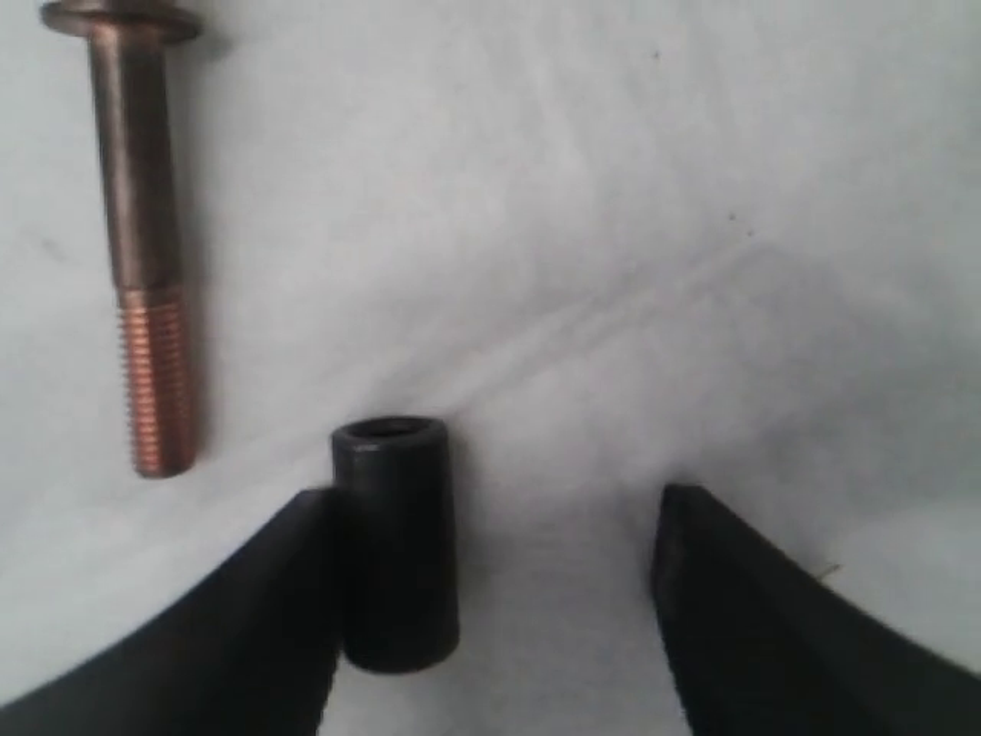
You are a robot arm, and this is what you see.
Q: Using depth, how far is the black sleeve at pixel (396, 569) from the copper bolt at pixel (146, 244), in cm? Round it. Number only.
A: 6
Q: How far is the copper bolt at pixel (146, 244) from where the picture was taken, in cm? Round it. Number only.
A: 11
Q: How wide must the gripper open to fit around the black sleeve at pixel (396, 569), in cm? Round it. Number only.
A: 2
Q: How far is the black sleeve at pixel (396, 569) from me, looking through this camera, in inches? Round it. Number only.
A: 4
